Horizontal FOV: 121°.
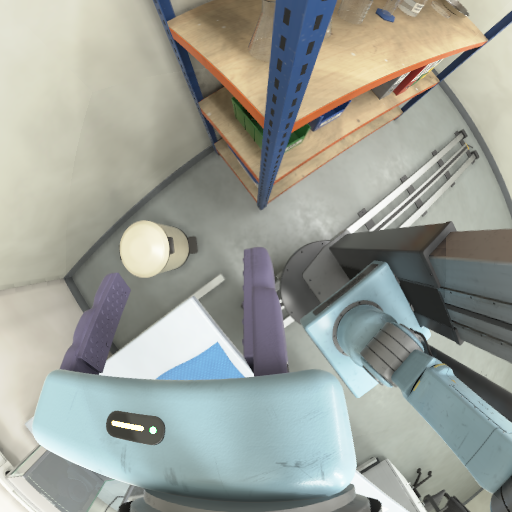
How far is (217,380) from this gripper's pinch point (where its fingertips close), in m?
0.069

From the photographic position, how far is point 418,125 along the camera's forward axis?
1.312m

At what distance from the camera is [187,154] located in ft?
3.802

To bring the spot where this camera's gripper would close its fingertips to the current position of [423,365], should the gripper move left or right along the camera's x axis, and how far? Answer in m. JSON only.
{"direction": "right", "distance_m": 0.286}

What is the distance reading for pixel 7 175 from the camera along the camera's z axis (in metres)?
0.402

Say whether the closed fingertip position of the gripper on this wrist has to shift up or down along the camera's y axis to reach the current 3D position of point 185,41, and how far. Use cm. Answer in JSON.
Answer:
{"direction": "up", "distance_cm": 47.8}

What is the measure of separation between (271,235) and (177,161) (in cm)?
65.1

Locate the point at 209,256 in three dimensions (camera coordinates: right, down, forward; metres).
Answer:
(-0.260, 0.003, 1.338)

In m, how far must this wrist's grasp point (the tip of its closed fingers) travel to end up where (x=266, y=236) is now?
1.224

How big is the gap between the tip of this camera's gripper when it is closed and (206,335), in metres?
0.371

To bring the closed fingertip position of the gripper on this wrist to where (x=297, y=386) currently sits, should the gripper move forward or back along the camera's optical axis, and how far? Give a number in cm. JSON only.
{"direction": "back", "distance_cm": 6.9}

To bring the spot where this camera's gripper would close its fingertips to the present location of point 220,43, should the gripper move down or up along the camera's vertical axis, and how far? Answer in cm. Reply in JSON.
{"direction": "up", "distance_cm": 45.4}

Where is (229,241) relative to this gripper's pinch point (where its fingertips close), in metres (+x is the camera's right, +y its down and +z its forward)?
(-0.142, -0.083, 1.217)

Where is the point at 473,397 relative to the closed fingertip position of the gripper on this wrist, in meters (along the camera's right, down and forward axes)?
(0.320, 0.202, 0.086)

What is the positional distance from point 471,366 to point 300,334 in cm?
177.0

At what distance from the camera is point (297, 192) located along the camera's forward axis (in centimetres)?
132.7

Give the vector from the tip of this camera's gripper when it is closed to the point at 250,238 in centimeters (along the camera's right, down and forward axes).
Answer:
(-2.5, -9.9, 121.7)

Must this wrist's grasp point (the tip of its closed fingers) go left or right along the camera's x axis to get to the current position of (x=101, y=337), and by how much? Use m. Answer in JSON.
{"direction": "left", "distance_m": 0.070}

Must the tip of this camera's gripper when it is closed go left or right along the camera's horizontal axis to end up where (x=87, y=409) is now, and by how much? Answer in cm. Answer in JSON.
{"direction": "left", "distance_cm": 4.5}

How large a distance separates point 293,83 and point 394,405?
6.762 feet
